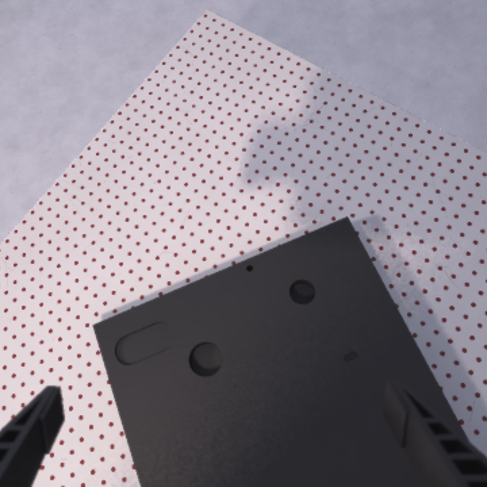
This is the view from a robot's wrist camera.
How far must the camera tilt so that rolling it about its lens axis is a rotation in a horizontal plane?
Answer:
20 degrees
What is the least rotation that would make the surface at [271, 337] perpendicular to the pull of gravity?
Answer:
0 degrees
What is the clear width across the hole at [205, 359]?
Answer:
2.5 cm
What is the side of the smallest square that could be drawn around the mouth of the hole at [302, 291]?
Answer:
2.0 cm
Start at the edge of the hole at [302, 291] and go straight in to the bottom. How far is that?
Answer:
1.4 cm
